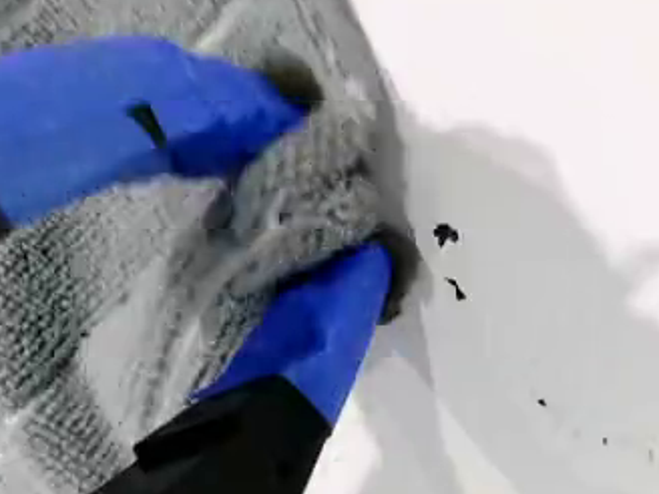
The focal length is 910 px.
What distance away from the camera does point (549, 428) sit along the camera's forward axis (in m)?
0.143

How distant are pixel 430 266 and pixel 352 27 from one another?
40mm

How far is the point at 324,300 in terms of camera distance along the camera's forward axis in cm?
12.0

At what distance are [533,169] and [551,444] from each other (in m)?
0.045

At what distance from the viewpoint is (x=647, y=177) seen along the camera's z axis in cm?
12.1

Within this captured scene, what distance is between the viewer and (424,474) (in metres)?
0.160

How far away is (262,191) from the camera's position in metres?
0.126

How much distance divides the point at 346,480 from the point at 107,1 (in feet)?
0.307

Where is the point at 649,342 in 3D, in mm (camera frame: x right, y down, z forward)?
(46, 14, 129)

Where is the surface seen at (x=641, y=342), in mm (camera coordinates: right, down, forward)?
(45, 14, 129)

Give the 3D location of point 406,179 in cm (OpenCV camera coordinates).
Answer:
(1.2, -1.1, 14.3)

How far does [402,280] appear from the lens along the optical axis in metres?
0.150

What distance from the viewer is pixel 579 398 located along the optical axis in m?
0.138

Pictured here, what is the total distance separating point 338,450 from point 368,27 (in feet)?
0.256

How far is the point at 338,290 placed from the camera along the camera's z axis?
12.2cm

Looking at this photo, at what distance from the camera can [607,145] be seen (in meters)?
0.122

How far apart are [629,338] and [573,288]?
0.035ft
